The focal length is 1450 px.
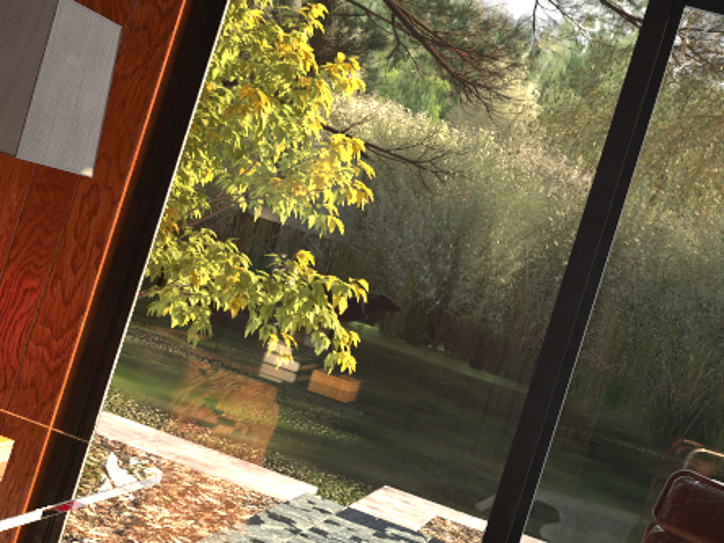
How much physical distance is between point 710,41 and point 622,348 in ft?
2.41

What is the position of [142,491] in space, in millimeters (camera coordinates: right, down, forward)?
(-532, 532, 3525)

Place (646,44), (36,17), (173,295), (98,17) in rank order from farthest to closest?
(173,295)
(646,44)
(98,17)
(36,17)

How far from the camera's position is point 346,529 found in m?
3.42

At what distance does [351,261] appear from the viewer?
344 centimetres

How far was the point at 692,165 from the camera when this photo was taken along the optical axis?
3326 mm

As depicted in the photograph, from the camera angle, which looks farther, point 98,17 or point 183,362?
point 183,362

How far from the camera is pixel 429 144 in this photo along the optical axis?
3.41m

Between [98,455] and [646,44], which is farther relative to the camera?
[646,44]

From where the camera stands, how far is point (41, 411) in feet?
11.5

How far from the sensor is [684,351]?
3.32 meters

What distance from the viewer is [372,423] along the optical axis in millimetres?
3414

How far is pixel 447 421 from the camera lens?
3.38 meters

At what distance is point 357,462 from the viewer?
11.2 ft

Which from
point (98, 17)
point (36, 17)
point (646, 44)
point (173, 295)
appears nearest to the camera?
point (36, 17)

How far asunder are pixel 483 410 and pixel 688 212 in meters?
0.65

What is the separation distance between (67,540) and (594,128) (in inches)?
63.5

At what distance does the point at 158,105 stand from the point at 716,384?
1475 mm

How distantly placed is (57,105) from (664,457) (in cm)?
166

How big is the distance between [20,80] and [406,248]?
1303 millimetres

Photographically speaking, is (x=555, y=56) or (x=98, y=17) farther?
(x=555, y=56)

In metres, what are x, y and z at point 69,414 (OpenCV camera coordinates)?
(-0.72, 0.35, 3.55)

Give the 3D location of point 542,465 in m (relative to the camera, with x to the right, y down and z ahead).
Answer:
(0.42, 0.45, 3.37)
